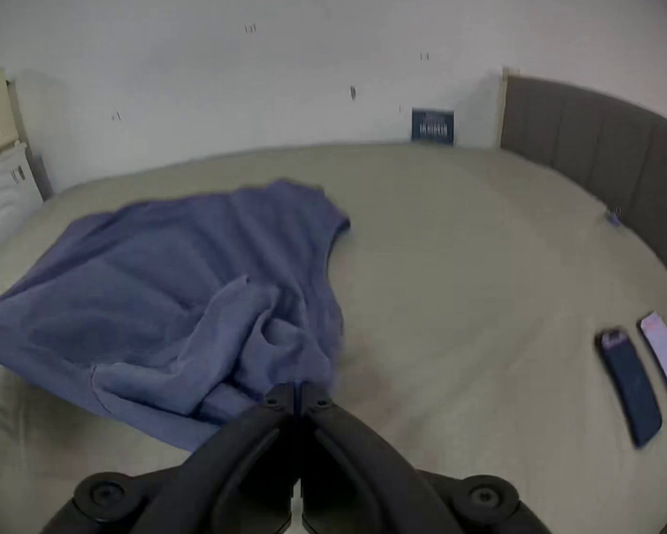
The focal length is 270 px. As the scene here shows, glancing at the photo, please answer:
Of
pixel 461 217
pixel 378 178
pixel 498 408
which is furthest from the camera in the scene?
pixel 378 178

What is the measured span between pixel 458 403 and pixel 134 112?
130.4 centimetres

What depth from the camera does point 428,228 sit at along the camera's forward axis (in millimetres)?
393

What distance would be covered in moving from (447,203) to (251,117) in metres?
0.783

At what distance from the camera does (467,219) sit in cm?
41.3

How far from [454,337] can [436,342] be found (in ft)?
0.065

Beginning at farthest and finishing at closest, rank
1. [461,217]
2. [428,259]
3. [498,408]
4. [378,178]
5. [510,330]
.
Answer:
[378,178]
[461,217]
[428,259]
[510,330]
[498,408]

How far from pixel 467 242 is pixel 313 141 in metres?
0.778

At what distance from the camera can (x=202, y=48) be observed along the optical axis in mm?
680

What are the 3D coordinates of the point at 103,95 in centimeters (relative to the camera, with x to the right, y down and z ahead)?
(-93.8, -73.7, 69.2)

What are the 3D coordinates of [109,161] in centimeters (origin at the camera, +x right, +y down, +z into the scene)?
(-100.3, -49.0, 87.6)

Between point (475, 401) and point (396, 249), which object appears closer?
point (475, 401)

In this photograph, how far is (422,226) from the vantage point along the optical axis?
0.396 m

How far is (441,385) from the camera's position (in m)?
0.202

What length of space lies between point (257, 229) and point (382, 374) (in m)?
0.217

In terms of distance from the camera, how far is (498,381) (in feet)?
0.651

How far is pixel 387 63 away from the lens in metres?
0.781

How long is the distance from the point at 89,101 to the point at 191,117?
1.793ft

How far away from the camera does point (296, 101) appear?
852 mm

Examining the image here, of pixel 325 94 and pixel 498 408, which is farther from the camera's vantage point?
pixel 325 94

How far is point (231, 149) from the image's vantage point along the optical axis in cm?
93.5

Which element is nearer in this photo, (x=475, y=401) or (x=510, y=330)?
(x=475, y=401)

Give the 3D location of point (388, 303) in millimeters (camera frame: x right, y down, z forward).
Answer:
(58, 38, 276)
